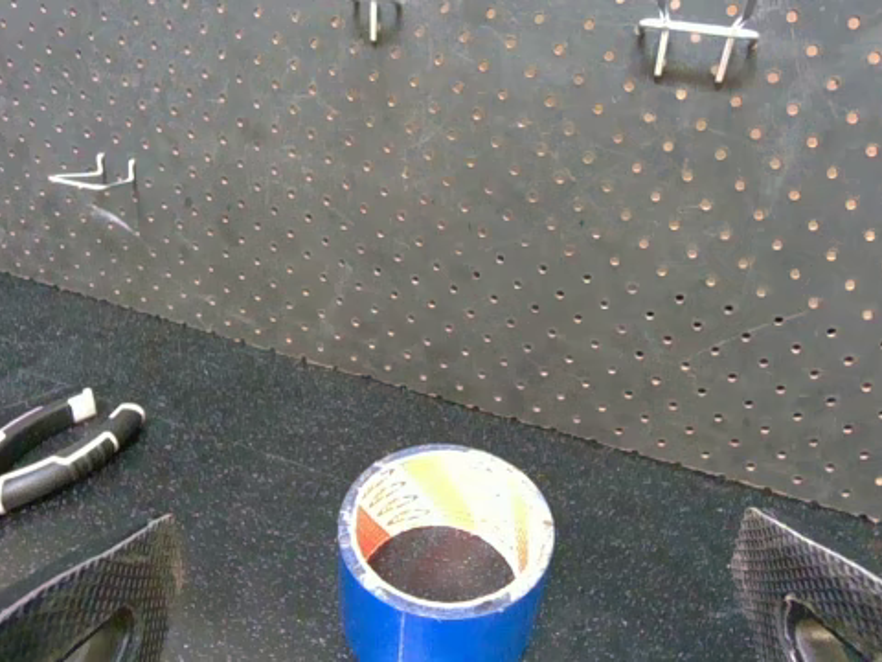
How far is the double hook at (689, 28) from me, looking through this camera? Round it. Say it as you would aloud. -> Twenty-eight centimetres
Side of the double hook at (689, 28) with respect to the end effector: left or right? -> Right
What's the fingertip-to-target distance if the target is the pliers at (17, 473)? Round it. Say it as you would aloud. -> Twenty-nine centimetres
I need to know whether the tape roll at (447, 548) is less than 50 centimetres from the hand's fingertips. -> Yes
